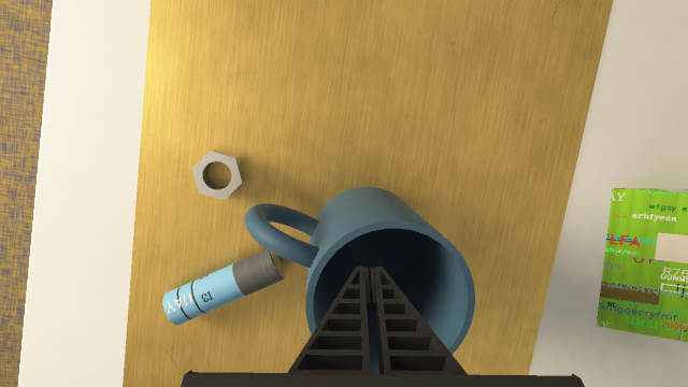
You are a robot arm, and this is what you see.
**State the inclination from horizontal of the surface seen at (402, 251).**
0 degrees

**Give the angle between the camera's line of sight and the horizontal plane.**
80 degrees

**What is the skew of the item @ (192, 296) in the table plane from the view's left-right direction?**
23 degrees

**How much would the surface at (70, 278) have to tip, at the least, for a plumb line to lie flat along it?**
90 degrees

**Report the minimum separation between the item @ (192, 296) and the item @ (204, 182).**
1.5 inches

